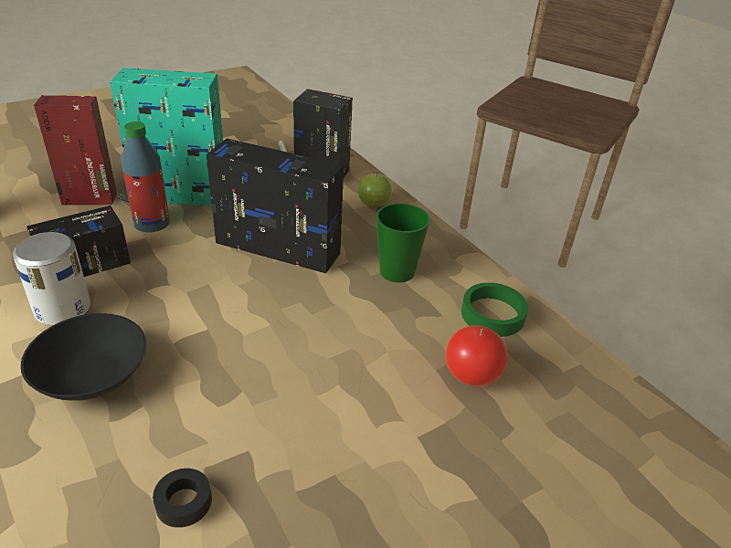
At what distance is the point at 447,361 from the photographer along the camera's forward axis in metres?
0.810

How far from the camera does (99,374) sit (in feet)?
2.617

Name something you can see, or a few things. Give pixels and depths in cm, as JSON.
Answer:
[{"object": "bottle", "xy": [143, 180], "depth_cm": 99.5}]

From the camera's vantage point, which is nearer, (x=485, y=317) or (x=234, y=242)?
(x=485, y=317)

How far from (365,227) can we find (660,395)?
52.8 centimetres

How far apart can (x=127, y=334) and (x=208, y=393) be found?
0.140m

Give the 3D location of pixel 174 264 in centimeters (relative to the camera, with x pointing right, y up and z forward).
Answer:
(-29.7, 1.5, 99.0)

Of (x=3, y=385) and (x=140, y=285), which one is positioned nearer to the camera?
(x=3, y=385)

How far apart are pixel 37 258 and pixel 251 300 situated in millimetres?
285

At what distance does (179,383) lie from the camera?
80.0 centimetres

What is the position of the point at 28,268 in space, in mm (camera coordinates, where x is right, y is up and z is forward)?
(-426, 8, 803)

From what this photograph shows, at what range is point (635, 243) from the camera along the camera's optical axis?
232.6 centimetres

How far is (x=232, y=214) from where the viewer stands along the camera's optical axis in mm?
990

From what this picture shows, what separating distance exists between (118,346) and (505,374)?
51.2 centimetres

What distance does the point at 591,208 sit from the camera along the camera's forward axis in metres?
2.504

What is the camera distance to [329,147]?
1.168 m

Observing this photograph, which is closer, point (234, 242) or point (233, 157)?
point (233, 157)

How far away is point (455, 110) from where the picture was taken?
3.185 meters
